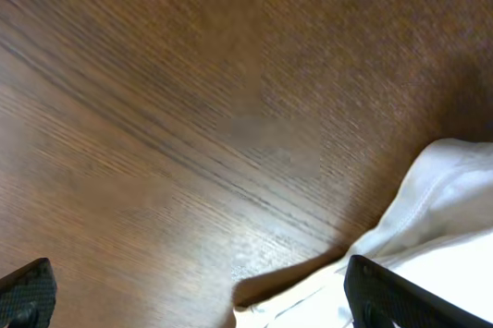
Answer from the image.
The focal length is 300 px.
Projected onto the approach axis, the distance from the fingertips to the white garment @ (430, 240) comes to seven centimetres.
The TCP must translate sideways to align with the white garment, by fourteen centimetres right.
